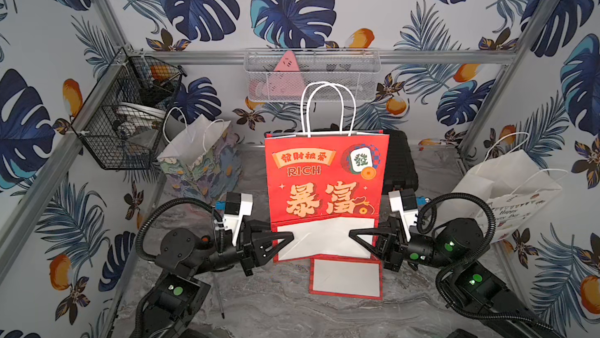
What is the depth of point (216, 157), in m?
0.929
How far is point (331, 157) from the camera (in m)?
0.529
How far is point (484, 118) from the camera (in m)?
1.105
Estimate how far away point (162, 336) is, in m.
0.487
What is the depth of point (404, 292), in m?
0.882
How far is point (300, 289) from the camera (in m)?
0.888
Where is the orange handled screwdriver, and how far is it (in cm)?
(215, 279), 90.6 cm
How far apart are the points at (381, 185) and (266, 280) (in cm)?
50.7
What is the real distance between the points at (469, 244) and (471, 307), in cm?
12.3
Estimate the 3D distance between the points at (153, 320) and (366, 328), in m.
0.547
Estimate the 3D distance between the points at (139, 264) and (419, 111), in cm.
108.4
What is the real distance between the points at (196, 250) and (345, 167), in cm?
28.3
